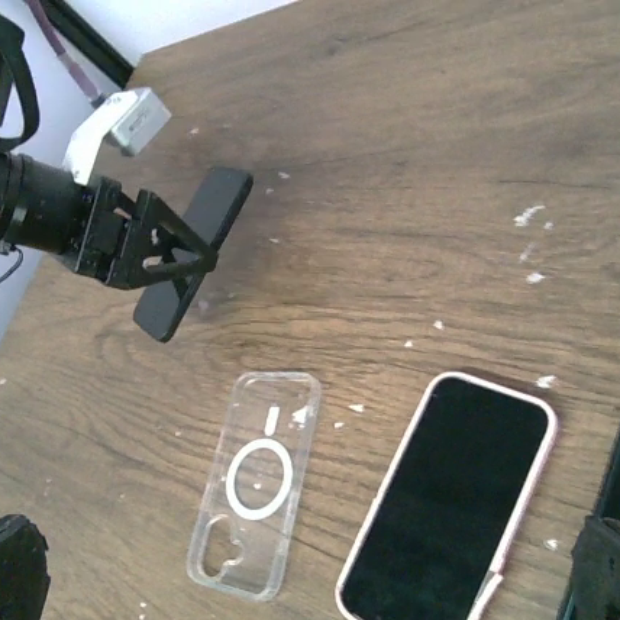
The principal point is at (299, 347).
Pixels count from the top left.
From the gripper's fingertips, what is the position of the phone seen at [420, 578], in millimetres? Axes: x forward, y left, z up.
(201, -62, -87)

